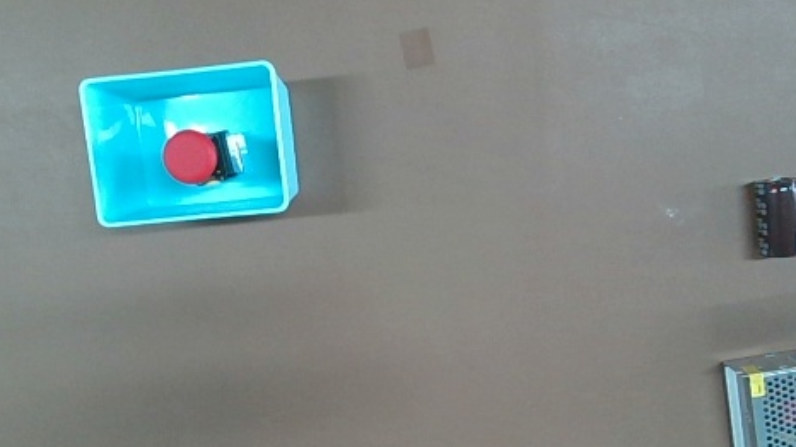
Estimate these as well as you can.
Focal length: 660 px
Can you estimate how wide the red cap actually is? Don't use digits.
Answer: four centimetres
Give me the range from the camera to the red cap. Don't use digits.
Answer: forty-seven centimetres
